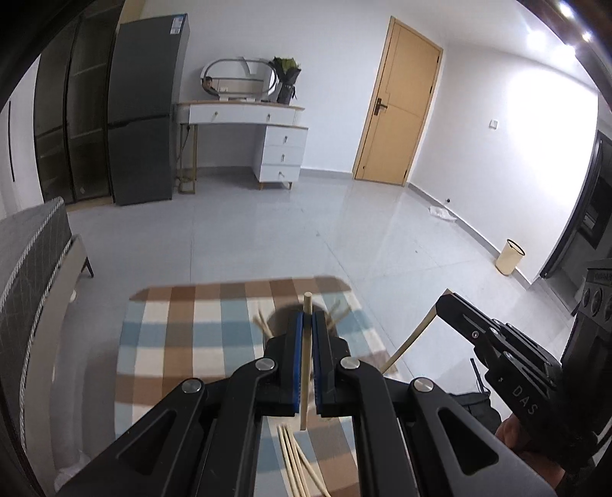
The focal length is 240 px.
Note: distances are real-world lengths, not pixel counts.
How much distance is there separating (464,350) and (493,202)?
71.77 inches

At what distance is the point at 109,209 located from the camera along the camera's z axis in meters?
1.27

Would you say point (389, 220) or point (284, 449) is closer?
point (284, 449)

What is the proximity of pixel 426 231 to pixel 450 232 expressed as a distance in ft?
1.33

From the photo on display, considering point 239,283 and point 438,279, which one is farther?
point 438,279

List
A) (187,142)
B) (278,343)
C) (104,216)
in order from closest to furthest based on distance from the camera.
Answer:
(278,343)
(104,216)
(187,142)

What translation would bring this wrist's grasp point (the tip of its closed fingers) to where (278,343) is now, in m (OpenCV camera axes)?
(-0.011, 0.001, -0.034)

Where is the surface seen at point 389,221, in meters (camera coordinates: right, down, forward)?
(0.709, -0.334, 1.888)

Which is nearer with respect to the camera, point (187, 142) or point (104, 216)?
point (104, 216)

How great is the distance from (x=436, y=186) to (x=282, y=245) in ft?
7.53

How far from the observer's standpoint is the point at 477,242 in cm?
204.3

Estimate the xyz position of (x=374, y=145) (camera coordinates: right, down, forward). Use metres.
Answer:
(0.800, -1.323, 2.407)

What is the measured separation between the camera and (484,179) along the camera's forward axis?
6.212ft

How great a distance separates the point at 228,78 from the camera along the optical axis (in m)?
1.42

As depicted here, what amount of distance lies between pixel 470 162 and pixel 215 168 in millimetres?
2695

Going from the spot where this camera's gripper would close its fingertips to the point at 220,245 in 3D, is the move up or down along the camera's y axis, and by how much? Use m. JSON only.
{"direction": "up", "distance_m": 0.118}

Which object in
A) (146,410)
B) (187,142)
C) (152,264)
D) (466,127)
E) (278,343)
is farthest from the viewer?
(466,127)

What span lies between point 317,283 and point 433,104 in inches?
120.31

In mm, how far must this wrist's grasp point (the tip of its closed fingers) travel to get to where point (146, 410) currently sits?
384

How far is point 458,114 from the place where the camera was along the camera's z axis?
1931 millimetres

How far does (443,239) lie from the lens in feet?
6.10

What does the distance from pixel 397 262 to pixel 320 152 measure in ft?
4.85

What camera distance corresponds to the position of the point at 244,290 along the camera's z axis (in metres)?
0.55

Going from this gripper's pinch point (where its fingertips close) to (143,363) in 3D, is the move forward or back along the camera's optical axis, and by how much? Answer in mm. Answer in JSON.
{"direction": "forward", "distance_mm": 213}

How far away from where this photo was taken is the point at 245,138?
1.90m

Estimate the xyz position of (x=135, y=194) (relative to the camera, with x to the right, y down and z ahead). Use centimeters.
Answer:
(-122.2, -48.2, 133.4)

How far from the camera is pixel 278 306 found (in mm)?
538
